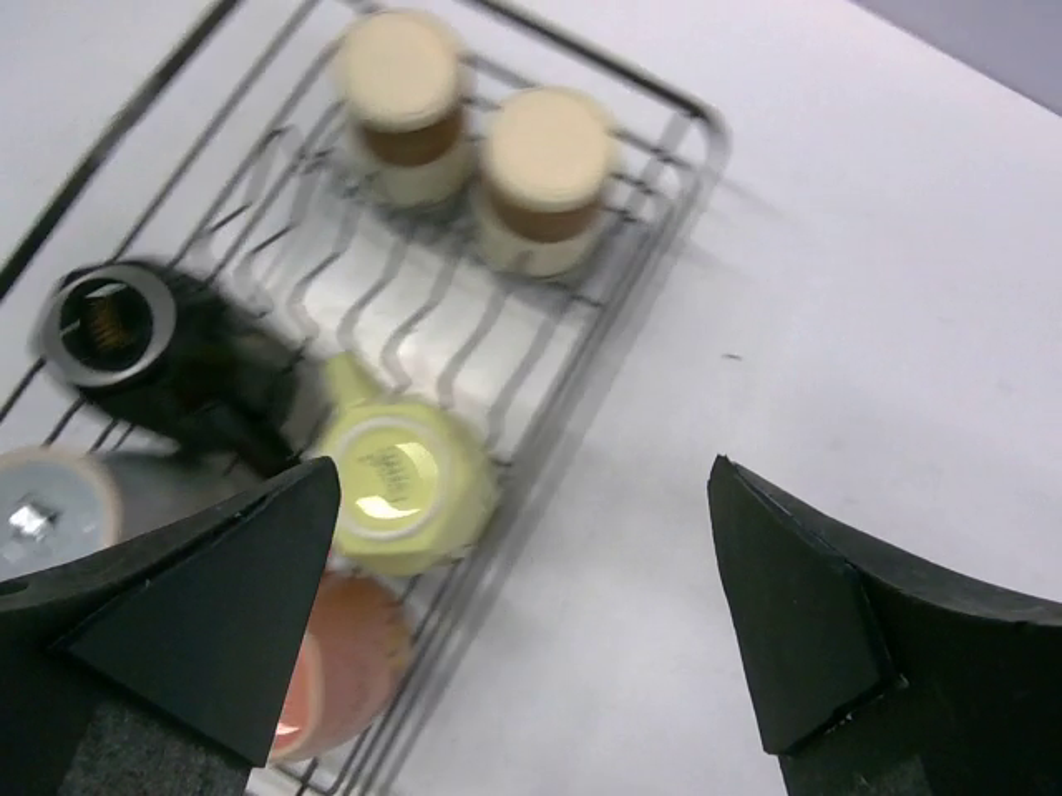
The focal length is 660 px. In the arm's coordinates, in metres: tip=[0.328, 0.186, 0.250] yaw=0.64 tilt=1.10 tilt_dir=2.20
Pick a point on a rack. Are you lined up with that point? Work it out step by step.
Rack: pixel (226, 174)
Spot straight below the gripper: (529, 517)
Error right in the picture ~ -0.197 m
Error up in the picture ~ 0.215 m
Picture right, in the arm's axes = (cos(yaw), sin(yaw)) = (cos(0.64), sin(0.64)) = (0.802, 0.597)
Picture up, in the arm's axes = (-sin(yaw), cos(yaw)) = (-0.597, 0.802)
Move = error right * picture right + error up * picture up = -0.197 * (0.802, 0.597) + 0.215 * (-0.597, 0.802) = (-0.286, 0.055) m
New position = tip + move = (0.328, 0.186) + (-0.286, 0.055) = (0.042, 0.241) m
Distance to move = sqrt((-0.286)**2 + 0.055**2) = 0.291 m
Lined up (within 0.02 m)? 0.291 >= 0.02, so no
